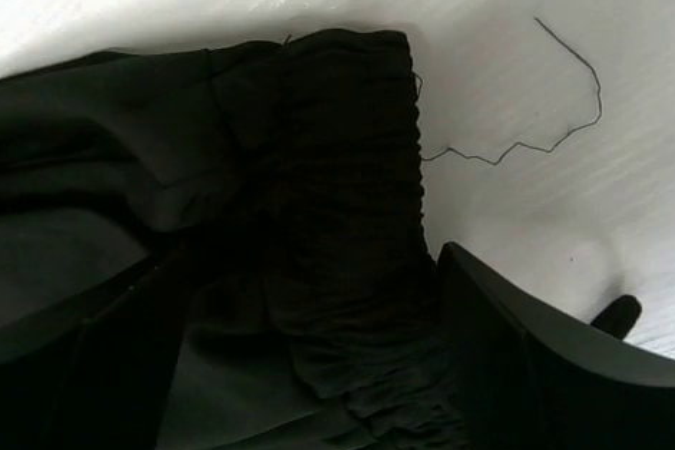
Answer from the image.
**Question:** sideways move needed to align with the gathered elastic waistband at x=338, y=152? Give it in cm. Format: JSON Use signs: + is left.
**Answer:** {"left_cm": -0.6}

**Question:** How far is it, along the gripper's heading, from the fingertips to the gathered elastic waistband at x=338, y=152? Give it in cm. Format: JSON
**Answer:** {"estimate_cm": 1.4}

